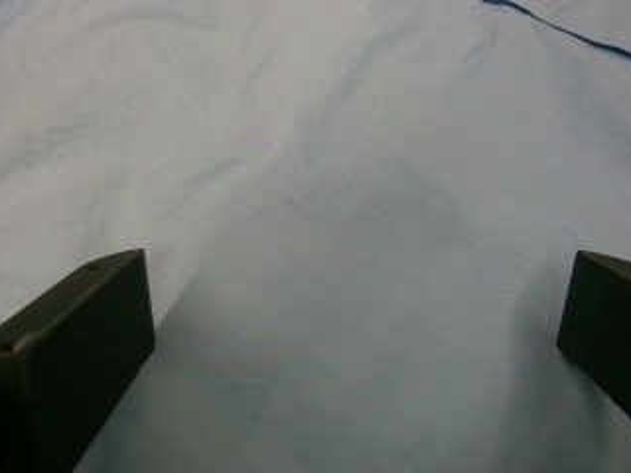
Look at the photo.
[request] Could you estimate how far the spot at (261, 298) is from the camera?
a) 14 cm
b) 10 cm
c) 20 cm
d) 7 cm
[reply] b)
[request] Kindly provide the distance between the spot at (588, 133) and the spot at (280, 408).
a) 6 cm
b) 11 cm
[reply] b)
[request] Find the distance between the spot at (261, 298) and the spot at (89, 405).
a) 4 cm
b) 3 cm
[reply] a)
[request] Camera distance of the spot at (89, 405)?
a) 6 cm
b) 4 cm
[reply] a)
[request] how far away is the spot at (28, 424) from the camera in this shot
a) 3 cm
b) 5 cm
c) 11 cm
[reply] b)
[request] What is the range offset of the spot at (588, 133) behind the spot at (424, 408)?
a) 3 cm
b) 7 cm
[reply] a)
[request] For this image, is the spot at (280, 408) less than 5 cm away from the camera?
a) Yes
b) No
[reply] b)
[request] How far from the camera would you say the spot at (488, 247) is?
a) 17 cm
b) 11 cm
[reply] b)
